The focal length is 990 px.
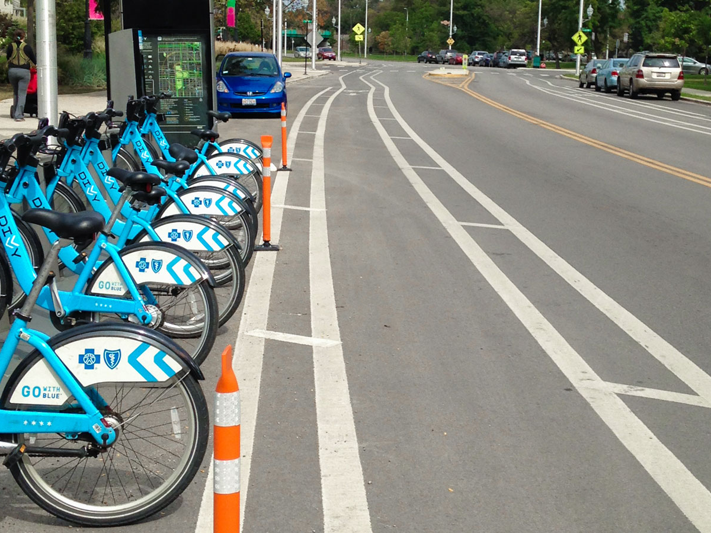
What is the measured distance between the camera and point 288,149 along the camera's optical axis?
18434 mm

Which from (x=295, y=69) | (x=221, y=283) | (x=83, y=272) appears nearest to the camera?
(x=83, y=272)

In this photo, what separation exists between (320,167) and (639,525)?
12143 millimetres

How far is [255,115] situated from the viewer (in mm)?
26676

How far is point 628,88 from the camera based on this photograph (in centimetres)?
4000

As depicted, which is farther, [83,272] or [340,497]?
[83,272]

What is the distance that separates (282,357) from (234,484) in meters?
3.50

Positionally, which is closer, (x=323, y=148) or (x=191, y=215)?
(x=191, y=215)

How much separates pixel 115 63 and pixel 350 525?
43.9 feet

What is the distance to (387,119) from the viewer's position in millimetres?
25836

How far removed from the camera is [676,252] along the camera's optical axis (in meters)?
9.80

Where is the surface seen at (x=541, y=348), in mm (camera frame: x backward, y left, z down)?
(-6747, -1274, 561)

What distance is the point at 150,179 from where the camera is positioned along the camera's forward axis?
639 cm

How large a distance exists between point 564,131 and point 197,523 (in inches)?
780

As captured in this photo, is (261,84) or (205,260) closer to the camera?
(205,260)

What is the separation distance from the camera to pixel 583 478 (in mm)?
4711

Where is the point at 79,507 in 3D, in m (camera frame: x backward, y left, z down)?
(-4.23, 1.15, 1.01)

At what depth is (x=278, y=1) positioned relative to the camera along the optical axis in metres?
52.8

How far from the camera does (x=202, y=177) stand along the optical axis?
8.56 metres

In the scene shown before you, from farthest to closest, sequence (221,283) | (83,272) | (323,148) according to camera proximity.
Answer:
(323,148), (221,283), (83,272)

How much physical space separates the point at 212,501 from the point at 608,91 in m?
42.9

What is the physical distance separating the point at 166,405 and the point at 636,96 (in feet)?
126

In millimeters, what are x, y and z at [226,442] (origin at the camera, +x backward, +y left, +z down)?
(-2995, 384, 527)
